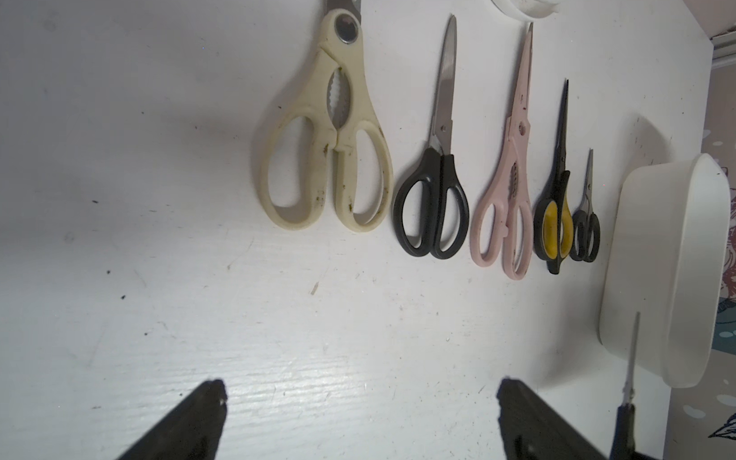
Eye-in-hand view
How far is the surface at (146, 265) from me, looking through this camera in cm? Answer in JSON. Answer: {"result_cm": 14.2}
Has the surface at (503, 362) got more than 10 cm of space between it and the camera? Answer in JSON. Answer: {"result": true}
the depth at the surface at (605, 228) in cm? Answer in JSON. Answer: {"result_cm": 37.2}
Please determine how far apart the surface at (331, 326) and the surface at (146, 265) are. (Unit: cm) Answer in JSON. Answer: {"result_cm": 10.5}
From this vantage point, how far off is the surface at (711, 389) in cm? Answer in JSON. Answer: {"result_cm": 54.4}
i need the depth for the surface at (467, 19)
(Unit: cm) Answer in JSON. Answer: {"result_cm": 23.4}
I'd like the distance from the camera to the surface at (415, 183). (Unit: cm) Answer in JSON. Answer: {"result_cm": 22.0}
